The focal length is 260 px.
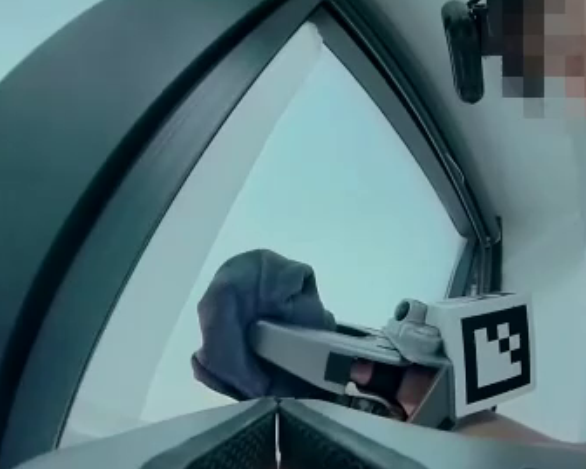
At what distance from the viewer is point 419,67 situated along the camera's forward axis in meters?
0.448

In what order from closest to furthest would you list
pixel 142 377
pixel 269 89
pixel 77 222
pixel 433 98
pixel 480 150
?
pixel 77 222 → pixel 142 377 → pixel 269 89 → pixel 433 98 → pixel 480 150

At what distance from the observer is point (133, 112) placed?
126 millimetres

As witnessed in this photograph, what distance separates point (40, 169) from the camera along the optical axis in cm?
9.2

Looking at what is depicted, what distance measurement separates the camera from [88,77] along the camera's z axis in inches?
4.33

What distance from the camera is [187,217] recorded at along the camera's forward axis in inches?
12.68

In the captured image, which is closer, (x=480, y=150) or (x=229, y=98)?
(x=229, y=98)

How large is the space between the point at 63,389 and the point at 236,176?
0.316 m

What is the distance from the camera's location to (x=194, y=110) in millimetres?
179

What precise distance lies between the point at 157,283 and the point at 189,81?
0.762ft

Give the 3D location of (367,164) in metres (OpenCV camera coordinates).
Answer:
(0.148, -0.142, 0.523)

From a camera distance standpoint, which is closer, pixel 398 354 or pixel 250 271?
pixel 398 354

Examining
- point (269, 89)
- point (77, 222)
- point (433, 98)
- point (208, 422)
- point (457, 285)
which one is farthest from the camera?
point (457, 285)

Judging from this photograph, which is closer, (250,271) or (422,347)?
(422,347)

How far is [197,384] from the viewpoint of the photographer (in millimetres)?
316

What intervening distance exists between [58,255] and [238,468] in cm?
12.5

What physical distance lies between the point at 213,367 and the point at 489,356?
0.176m

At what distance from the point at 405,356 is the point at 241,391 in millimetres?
109

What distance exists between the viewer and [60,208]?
9.7 cm

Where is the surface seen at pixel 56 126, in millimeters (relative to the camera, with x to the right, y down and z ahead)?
(-113, -57, 99)

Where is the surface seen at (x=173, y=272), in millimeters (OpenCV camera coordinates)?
(-151, 46, 309)

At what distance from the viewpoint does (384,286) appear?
0.553 meters
